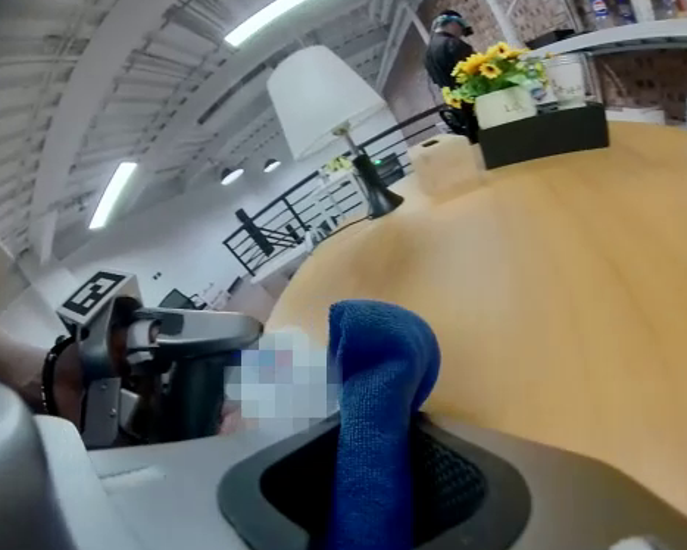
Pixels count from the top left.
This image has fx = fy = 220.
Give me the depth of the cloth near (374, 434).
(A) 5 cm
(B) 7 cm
(B) 7 cm
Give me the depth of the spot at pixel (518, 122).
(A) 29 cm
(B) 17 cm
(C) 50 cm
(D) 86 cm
(A) 29 cm
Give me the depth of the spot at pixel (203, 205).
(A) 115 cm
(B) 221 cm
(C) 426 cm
(C) 426 cm
